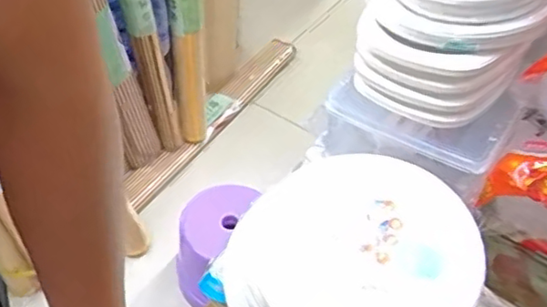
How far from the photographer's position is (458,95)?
0.63 meters

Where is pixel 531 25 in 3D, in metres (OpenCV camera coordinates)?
(0.231, -0.117, 0.592)

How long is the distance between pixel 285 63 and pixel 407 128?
121.4 centimetres

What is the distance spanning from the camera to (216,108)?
1.75 meters

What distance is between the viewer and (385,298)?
582 millimetres

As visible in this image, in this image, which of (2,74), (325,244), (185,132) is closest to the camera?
(2,74)

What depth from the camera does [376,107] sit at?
2.242 feet

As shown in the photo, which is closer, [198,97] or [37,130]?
[37,130]

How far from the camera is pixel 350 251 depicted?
621 millimetres

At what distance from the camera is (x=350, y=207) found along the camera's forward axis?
0.65 m

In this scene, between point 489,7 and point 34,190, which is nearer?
point 34,190

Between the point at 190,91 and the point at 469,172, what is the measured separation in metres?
1.01

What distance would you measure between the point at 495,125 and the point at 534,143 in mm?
51

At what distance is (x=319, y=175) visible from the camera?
0.70 meters

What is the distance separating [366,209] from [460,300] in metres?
0.13

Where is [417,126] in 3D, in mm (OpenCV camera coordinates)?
(149, -29, 667)

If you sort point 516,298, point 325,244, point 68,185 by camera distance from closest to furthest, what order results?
1. point 68,185
2. point 325,244
3. point 516,298

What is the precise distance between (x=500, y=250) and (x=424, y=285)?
0.685ft

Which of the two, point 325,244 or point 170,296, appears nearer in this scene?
point 325,244

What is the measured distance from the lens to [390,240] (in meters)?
0.61

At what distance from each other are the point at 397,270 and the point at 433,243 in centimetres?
4.2

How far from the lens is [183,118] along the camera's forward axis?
160.3 centimetres

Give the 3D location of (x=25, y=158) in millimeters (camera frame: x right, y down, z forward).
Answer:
(-136, 2, 323)
